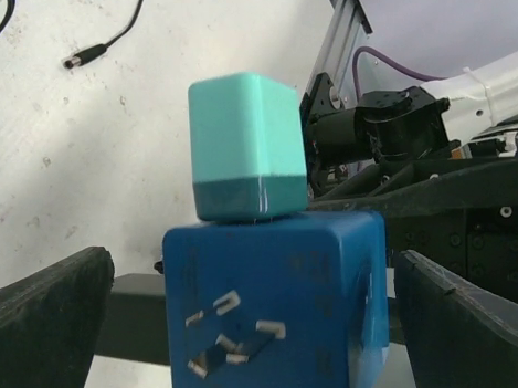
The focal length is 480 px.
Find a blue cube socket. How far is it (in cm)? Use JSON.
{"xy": [275, 283], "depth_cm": 13.4}
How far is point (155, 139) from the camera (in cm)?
36.2
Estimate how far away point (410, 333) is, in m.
0.13
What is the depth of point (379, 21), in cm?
76.3
